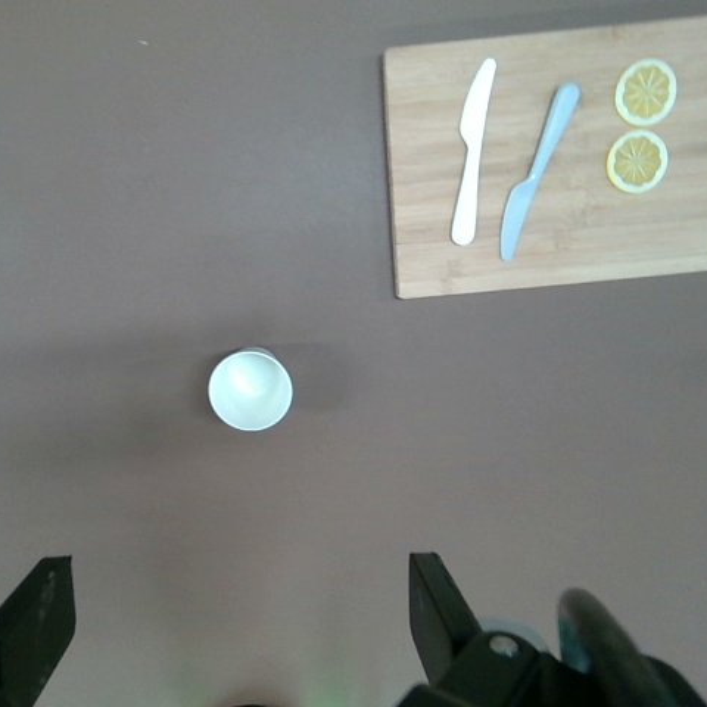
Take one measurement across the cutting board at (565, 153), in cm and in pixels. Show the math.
Real span ≈ 24.2 cm
Endpoints: (554, 31), (577, 283)
Span in the image = √((577 − 554)² + (283 − 31)²) = 253 px
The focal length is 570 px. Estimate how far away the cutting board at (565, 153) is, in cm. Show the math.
Depth = focal length × real span / span in the image = 570 × 24.2 / 253 = 54.5 cm
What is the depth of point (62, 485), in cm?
63.1
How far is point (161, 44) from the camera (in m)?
0.547
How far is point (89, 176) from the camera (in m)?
0.570
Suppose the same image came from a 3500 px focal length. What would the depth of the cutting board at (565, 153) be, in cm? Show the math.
Depth = focal length × real span / span in the image = 3500 × 24.2 / 253 = 334.8 cm
